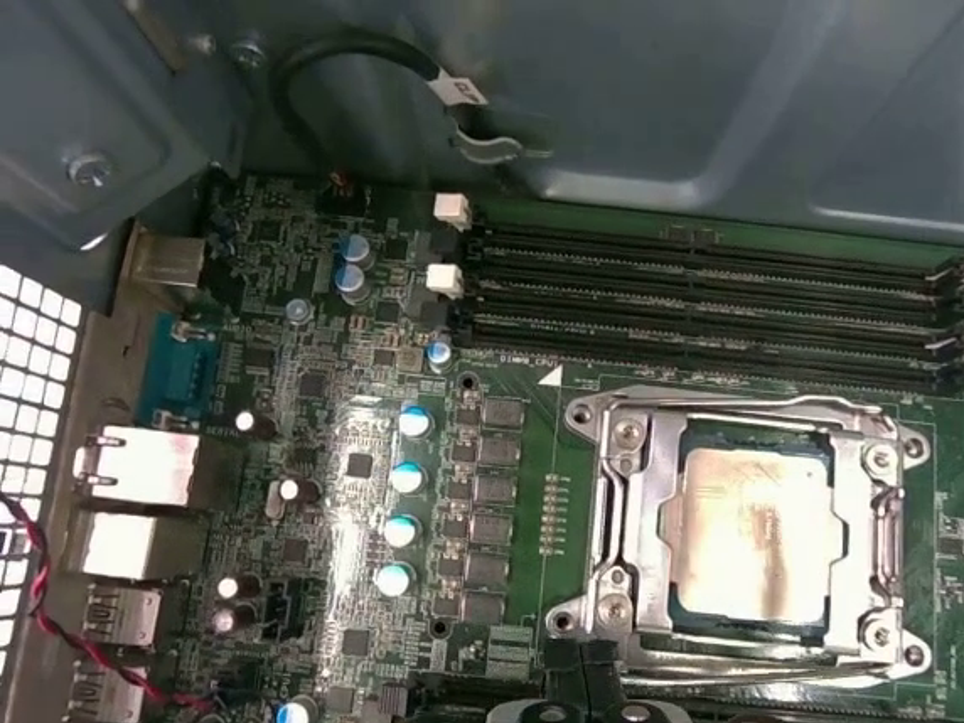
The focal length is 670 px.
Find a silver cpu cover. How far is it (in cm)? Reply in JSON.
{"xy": [747, 556], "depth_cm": 17.2}
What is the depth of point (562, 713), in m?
0.111
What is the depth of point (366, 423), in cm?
18.3
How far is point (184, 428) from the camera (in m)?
0.179
